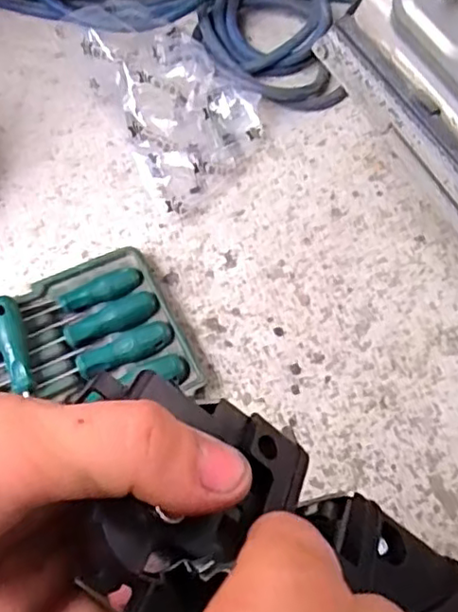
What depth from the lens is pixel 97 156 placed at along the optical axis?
72.9cm

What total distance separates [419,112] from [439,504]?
1.212 feet

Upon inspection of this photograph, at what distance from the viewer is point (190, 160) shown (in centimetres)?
74.0

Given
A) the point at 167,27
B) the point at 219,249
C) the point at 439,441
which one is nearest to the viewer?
the point at 439,441

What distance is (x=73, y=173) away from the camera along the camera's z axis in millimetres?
725

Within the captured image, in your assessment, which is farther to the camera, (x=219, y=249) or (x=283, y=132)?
(x=283, y=132)

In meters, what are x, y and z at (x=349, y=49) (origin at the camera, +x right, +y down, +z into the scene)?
(0.088, -0.188, 0.441)

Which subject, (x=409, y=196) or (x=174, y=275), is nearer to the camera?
(x=174, y=275)

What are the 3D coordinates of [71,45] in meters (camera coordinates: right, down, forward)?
(-0.213, -0.353, 0.785)

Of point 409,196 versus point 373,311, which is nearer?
point 373,311

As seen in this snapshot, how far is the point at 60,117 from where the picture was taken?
0.747 m

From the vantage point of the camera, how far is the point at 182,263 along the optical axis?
26.58 inches

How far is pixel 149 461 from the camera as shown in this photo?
0.436ft

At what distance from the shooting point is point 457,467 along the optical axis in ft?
2.026

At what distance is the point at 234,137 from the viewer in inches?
29.47

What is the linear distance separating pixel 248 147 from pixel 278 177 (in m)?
0.054

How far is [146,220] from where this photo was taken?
0.696 m

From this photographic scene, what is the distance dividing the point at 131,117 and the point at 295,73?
266 millimetres

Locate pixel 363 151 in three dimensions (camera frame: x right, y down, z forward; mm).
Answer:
(170, -199, 780)

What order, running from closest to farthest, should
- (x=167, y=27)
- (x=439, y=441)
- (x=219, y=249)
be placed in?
(x=439, y=441)
(x=219, y=249)
(x=167, y=27)

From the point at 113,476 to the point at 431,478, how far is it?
535 millimetres

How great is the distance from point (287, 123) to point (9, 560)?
702mm

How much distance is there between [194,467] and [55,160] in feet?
2.151
